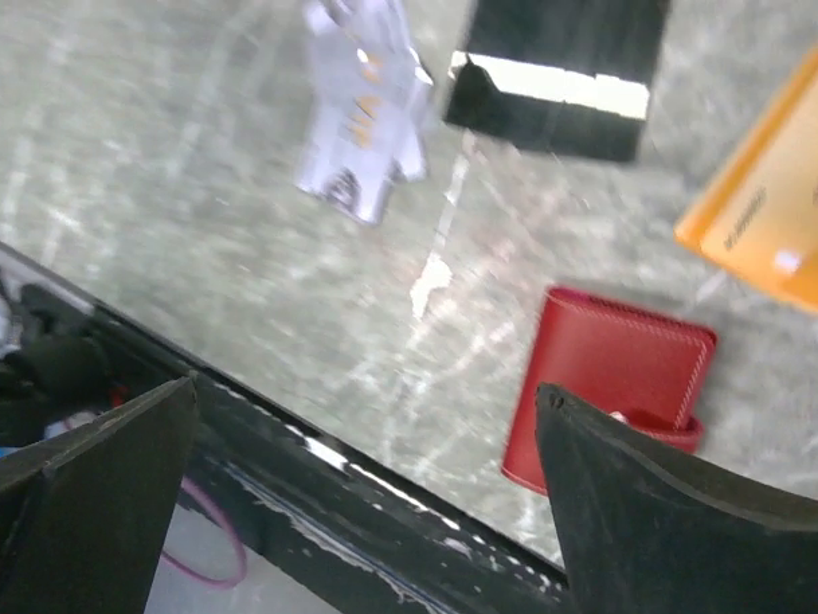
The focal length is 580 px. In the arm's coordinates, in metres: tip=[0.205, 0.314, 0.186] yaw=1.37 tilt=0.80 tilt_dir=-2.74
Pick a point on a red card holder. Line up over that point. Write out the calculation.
Red card holder: at (619, 352)
Going straight down, the gripper lands at: (544, 287)
Gap right in the picture ≈ 0.040 m
Gap up in the picture ≈ -0.023 m
Picture right, in the arm's axes = (cos(yaw), sin(yaw)) = (cos(1.37), sin(1.37)) = (0.199, 0.980)
Picture up, in the arm's axes = (-sin(yaw), cos(yaw)) = (-0.980, 0.199)
Move = gap right × picture right + gap up × picture up = 0.040 × (0.199, 0.980) + (-0.023) × (-0.980, 0.199) = (0.030, 0.035) m
Goal = tip + move = (0.205, 0.314) + (0.030, 0.035) = (0.235, 0.349) m
Length of the move = √(0.030² + 0.035²) = 0.046 m
Lined up already (within 0.02 m)? 0.046 ≥ 0.02, so no
